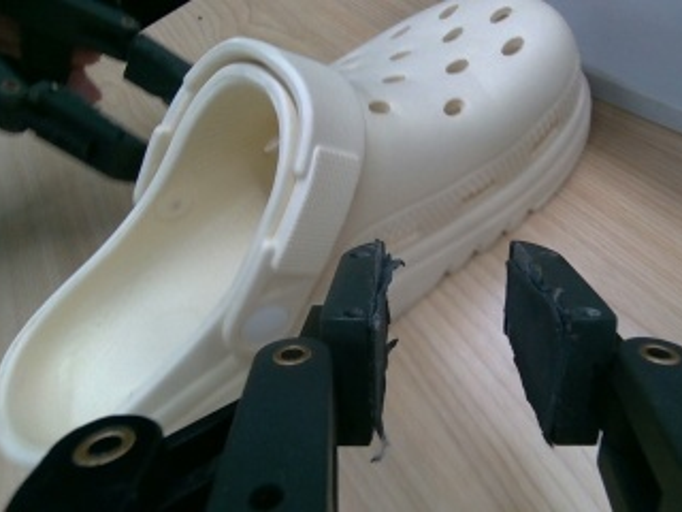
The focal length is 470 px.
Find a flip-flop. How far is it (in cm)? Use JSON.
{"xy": [403, 146], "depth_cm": 14.7}
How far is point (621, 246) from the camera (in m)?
0.19
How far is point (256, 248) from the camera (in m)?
0.13
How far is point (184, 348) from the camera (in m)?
0.14
